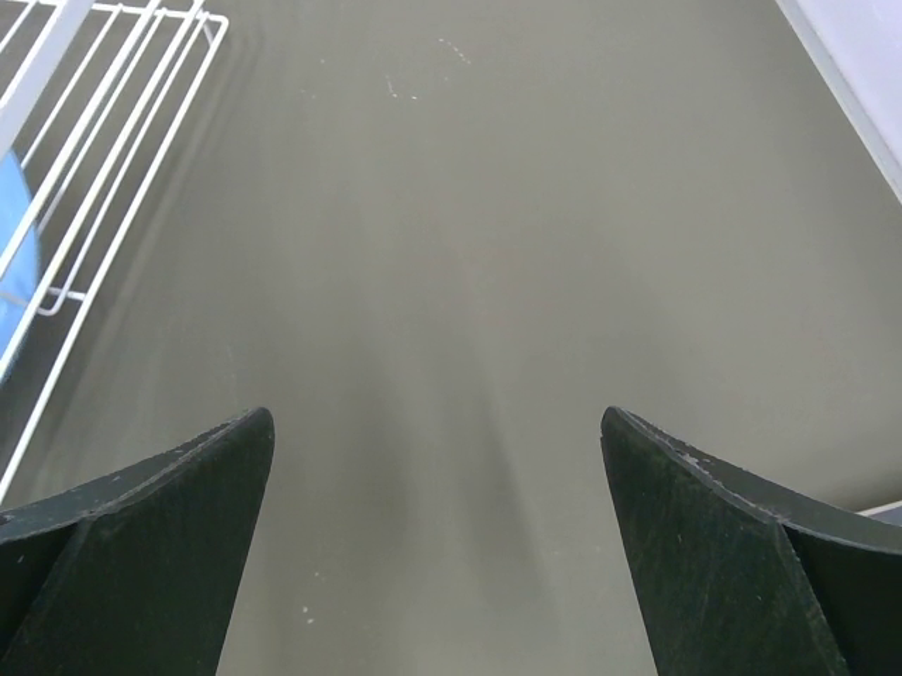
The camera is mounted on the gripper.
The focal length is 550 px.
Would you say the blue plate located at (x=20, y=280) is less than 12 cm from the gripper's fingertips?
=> no
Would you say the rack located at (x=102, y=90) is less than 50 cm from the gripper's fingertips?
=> yes
